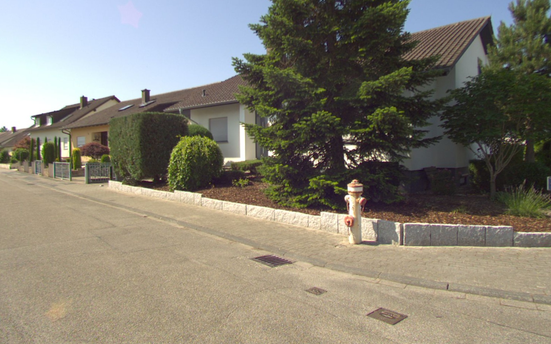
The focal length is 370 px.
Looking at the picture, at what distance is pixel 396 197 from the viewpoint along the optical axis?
8.32m

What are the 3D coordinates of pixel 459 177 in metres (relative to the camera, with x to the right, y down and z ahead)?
(5.12, 0.14, 10.55)

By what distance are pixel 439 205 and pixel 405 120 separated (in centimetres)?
231

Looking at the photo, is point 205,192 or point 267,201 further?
point 205,192

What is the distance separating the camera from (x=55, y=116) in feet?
154

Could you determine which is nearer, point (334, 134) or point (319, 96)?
point (334, 134)

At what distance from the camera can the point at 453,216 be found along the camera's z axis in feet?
23.1

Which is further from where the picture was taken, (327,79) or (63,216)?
(63,216)

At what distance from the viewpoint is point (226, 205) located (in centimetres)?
944

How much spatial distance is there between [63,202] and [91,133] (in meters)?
22.0

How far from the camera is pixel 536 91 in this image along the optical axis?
8.80m

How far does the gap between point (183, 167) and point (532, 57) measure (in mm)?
11236

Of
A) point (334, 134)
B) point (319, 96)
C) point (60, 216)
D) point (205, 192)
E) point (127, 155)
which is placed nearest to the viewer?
point (334, 134)

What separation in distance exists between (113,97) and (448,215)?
47.9 metres

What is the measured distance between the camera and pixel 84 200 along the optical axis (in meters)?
13.1

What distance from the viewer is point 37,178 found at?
81.7 ft

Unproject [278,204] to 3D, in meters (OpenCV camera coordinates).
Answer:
(0.08, 0.78, 9.09)

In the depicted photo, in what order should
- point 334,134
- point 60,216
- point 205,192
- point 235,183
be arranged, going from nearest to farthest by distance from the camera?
point 334,134 → point 60,216 → point 205,192 → point 235,183

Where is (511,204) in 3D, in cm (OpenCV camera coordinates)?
(507, 66, 823)

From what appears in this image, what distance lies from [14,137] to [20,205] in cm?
7741

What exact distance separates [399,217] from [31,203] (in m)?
11.6

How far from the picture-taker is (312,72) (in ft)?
28.7

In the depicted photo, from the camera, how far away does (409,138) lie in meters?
8.40
